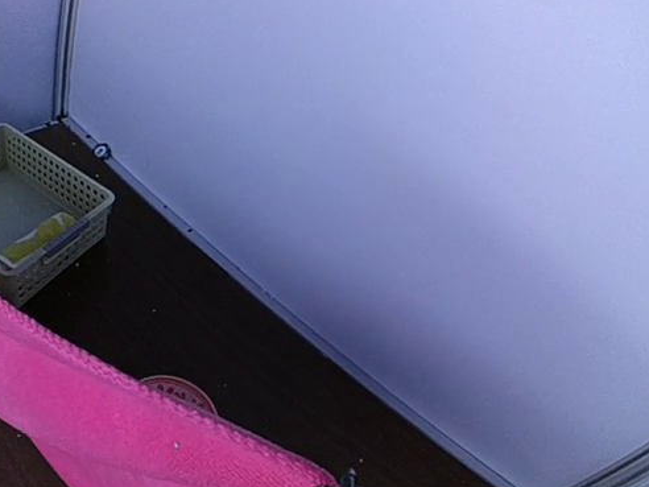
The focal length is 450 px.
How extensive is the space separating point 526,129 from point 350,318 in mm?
353

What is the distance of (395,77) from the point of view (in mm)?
465

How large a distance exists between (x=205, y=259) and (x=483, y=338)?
0.42 m

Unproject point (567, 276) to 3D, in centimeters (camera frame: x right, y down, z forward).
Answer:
(26.7, 3.4, 44.0)

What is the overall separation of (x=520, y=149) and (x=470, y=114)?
64 millimetres

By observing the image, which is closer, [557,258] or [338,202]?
[557,258]

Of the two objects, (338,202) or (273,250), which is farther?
(273,250)

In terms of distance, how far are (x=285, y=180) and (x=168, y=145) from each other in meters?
0.24

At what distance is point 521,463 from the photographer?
22.17 inches

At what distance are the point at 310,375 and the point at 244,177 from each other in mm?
295

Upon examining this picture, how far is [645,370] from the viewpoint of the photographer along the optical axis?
0.42 m

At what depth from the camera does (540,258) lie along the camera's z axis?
0.45 metres

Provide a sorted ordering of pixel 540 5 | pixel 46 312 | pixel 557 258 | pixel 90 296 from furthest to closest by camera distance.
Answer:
pixel 90 296 → pixel 46 312 → pixel 557 258 → pixel 540 5

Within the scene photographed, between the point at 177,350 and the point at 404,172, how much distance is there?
0.36m

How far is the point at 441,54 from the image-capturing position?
16.90 inches

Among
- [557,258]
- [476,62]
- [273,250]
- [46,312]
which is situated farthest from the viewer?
[273,250]

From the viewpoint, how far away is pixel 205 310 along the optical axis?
613mm

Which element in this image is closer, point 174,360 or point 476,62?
point 476,62

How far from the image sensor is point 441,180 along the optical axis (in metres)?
0.48

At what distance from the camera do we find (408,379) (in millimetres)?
614

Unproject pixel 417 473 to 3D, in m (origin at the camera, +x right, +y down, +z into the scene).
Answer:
(0.125, 0.308, 0.539)

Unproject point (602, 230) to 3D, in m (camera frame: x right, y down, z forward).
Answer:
(0.288, -0.017, 0.403)

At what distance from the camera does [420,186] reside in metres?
0.50
